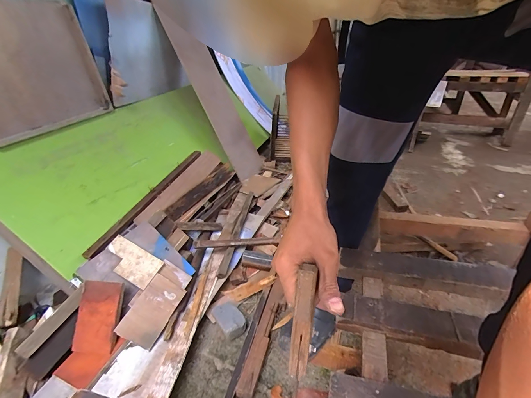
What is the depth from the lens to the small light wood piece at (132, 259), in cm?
84.6
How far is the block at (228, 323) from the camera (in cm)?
84.6
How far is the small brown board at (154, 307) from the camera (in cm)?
80.0
